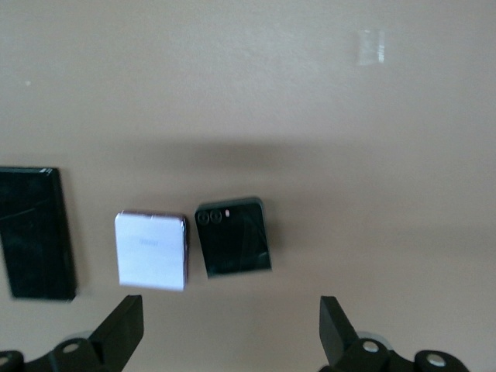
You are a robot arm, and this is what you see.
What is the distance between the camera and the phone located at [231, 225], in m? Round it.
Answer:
0.32
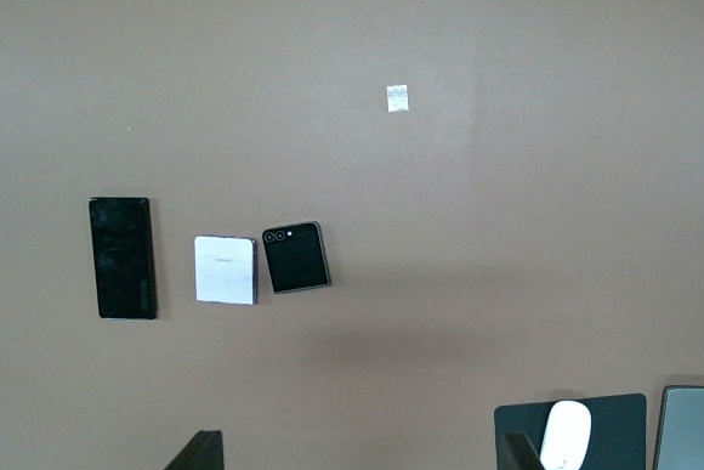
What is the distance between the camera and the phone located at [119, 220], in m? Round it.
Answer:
0.59
